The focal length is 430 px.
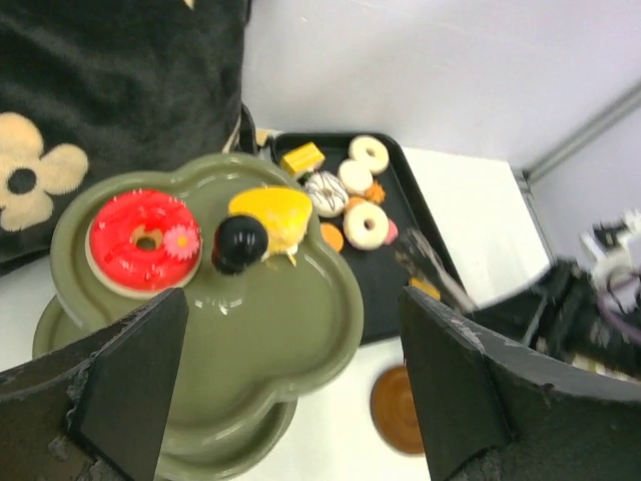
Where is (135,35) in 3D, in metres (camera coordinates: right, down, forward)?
(-0.148, -0.164, 0.337)

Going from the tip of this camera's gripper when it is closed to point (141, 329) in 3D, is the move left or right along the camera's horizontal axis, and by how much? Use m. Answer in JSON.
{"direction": "left", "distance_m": 0.034}

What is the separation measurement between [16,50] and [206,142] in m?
0.19

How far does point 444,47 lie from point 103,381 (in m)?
0.64

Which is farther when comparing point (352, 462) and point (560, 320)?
point (352, 462)

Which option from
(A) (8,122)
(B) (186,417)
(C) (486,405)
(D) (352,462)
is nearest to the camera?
(C) (486,405)

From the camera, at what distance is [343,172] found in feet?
2.19

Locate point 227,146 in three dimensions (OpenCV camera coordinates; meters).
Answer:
(-0.109, -0.110, 0.503)

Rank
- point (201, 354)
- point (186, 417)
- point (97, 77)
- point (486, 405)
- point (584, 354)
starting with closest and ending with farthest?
point (486, 405) → point (186, 417) → point (201, 354) → point (97, 77) → point (584, 354)

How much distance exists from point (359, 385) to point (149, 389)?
0.47 m

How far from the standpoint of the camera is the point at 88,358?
3.28 inches

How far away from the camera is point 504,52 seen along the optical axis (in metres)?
0.64

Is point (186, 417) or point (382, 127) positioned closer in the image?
point (186, 417)

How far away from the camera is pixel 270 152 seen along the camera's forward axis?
0.66 m

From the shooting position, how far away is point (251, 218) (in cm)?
22.8

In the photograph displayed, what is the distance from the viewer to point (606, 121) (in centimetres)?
78.8

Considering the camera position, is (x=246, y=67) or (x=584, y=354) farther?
(x=246, y=67)

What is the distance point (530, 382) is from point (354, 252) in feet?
1.88

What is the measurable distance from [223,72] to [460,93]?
0.43 metres

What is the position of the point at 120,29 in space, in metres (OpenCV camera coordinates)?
(-0.156, -0.165, 0.329)

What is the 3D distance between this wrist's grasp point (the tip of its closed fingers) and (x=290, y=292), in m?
0.15

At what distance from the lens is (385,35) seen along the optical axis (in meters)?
0.58

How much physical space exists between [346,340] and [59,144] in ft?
0.88

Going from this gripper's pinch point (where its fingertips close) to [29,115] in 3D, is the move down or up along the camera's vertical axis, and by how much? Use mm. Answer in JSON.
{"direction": "up", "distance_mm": 112}

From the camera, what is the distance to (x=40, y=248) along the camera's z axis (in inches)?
15.54

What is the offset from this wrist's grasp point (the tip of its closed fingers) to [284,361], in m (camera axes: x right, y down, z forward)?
(-0.013, 0.058, 0.127)

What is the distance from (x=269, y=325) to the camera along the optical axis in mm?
284
